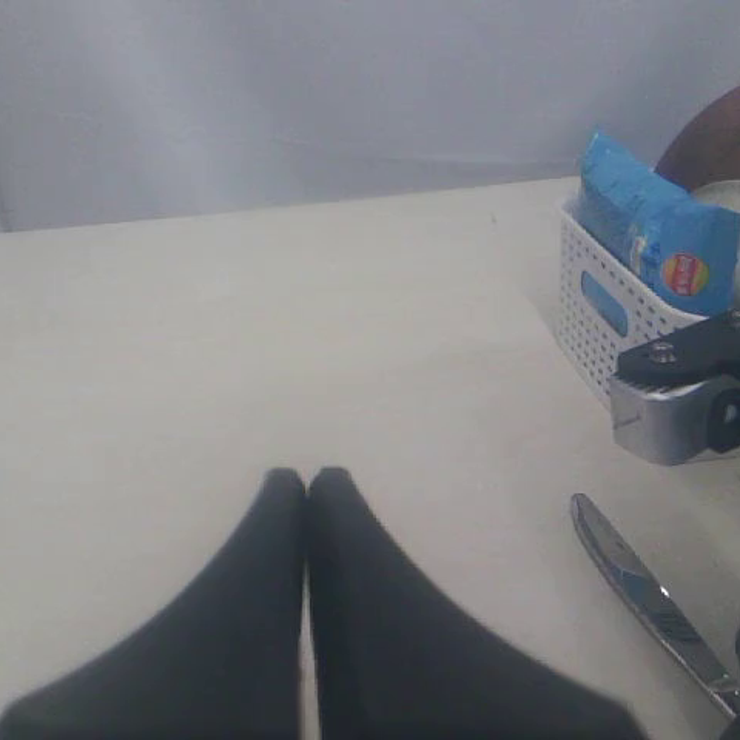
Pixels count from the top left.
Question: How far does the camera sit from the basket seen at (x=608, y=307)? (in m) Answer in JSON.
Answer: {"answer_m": 0.376}

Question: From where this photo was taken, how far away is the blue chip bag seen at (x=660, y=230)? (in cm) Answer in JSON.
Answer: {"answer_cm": 32.2}

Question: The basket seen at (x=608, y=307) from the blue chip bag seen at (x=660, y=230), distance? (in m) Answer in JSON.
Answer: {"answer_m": 0.062}

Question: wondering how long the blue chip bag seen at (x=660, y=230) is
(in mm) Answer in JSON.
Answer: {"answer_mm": 87}

